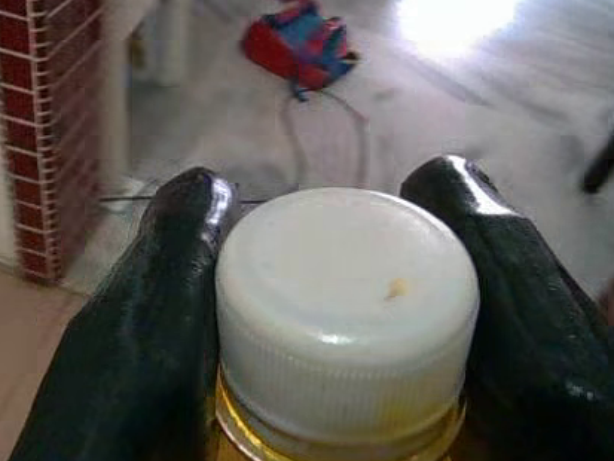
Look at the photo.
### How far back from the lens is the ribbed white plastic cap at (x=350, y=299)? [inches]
2.3

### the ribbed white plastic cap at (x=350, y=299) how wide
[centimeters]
2.6

